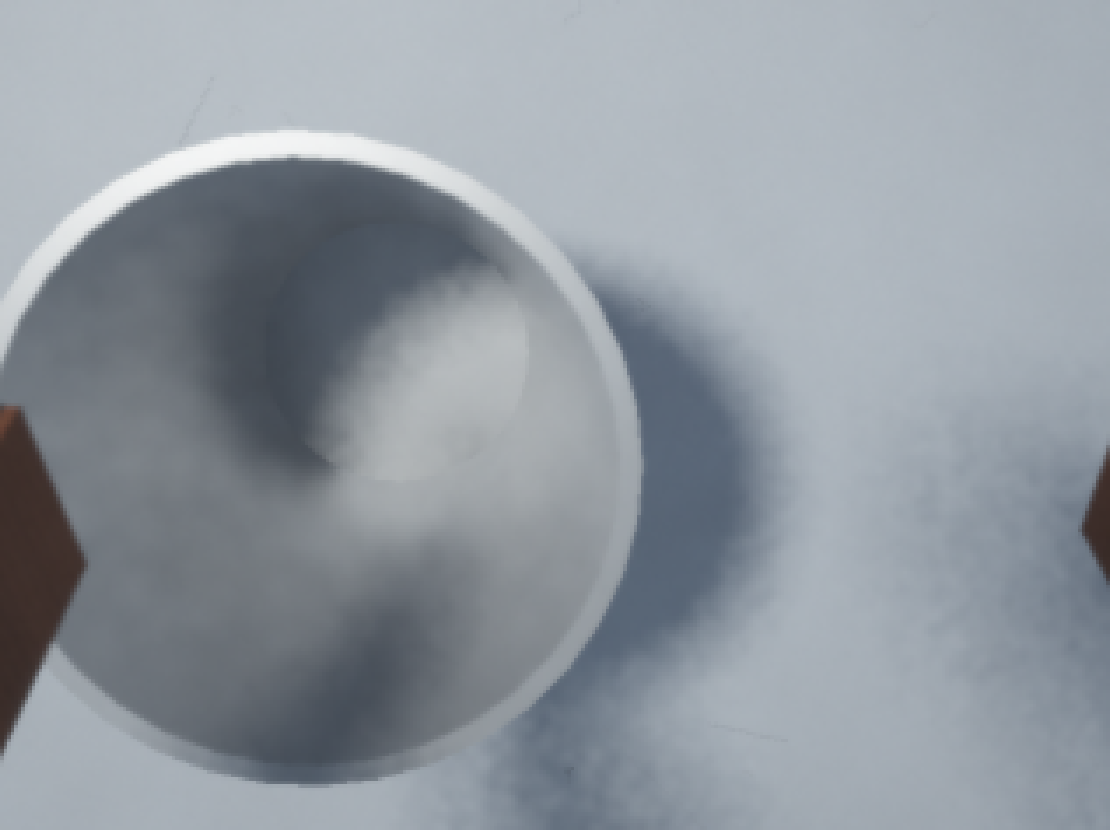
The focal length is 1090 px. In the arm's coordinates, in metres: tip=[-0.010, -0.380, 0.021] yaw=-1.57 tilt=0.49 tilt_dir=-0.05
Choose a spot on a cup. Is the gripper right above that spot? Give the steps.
Cup: at (320, 453)
Where the gripper would land: (567, 356)
Error right in the image ~ -0.054 m
Error up in the image ~ -0.029 m
Image right, in the arm's axes = (cos(yaw), sin(yaw)) = (cos(-1.57), sin(-1.57)) = (0.001, -1.000)
Image up, in the arm's axes = (-sin(yaw), cos(yaw)) = (1.000, 0.001)
Move = error right * image right + error up * image up = -0.054 * (0.001, -1.000) + (-0.029) * (1.000, 0.001) = (-0.029, 0.054) m
Target = tip + move = (-0.010, -0.380) + (-0.029, 0.054) = (-0.039, -0.326) m
Length of the move = sqrt((-0.029)**2 + 0.054**2) = 0.061 m
Lined up (within 0.02 m)? 0.061 >= 0.02, so no
